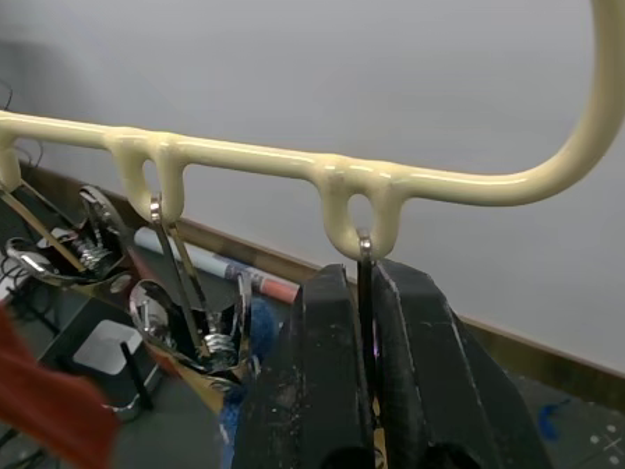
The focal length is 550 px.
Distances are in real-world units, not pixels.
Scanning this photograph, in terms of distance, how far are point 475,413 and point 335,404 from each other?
0.054 feet

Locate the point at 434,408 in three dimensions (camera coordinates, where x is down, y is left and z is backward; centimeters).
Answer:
(2.0, -1.4, -6.3)

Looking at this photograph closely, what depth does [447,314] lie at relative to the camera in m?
0.079

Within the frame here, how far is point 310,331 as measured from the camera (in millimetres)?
75

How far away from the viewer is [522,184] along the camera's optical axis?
0.305ft

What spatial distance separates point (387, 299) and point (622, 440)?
105.2 cm

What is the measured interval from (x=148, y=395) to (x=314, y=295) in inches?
38.86

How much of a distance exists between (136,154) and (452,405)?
0.087 m

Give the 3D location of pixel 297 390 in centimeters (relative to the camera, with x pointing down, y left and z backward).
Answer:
(1.9, 0.2, -6.7)

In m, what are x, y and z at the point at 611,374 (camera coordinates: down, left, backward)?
(0.243, -0.519, -0.940)

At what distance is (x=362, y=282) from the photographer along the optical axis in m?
0.096

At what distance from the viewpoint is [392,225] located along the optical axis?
101 mm

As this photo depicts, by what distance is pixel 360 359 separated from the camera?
0.071 m

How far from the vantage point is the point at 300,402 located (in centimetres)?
6.5

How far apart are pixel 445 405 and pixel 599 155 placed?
4.6 centimetres

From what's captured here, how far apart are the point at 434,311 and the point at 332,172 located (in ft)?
0.115

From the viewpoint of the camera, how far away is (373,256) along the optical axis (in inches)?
3.90

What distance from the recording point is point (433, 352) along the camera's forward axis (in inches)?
2.81
